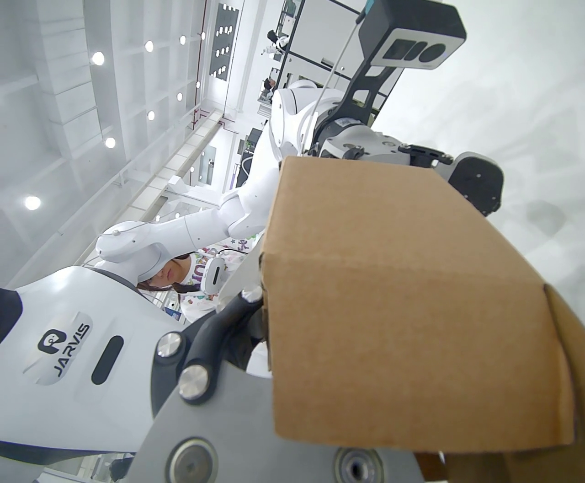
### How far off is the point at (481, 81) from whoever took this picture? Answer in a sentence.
The estimated depth of the point at (481, 81) from the camera is 252 millimetres.

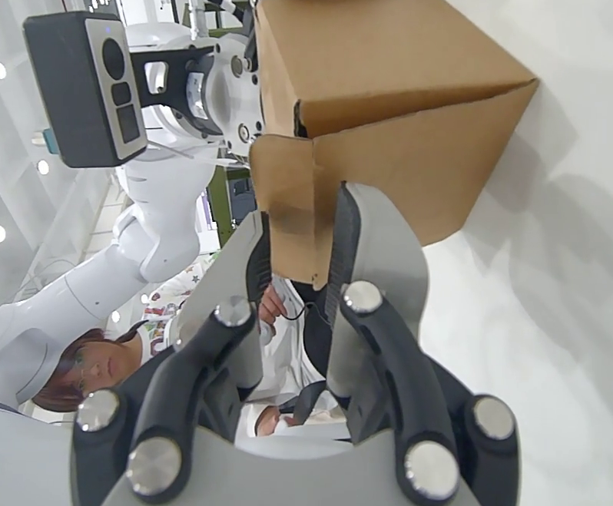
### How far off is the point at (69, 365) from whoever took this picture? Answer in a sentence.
The estimated depth of the point at (69, 365) from the camera is 823 millimetres.

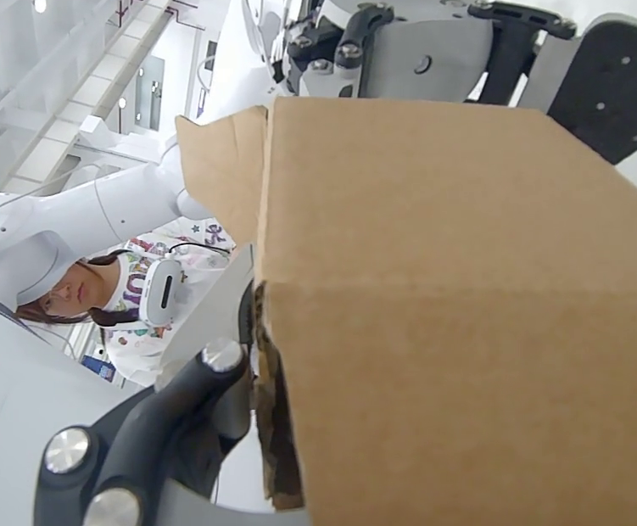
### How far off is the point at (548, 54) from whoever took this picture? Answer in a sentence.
The estimated depth of the point at (548, 54) from the camera is 155 millimetres.

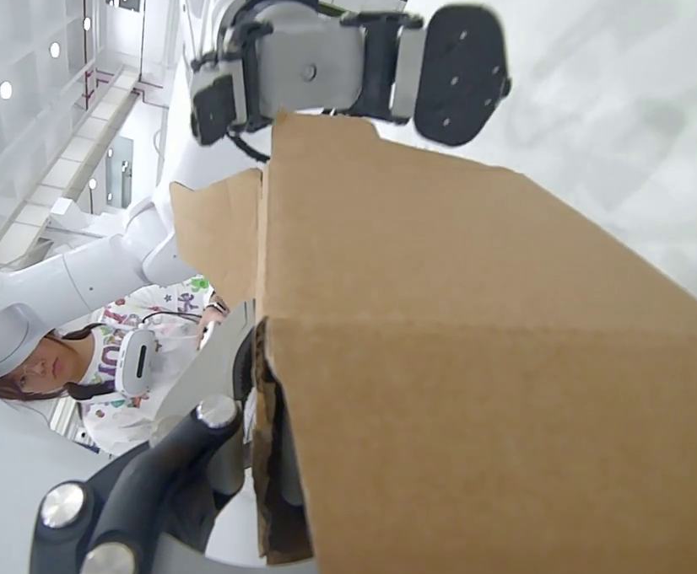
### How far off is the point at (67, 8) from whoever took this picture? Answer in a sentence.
The estimated depth of the point at (67, 8) from the camera is 5040 millimetres.

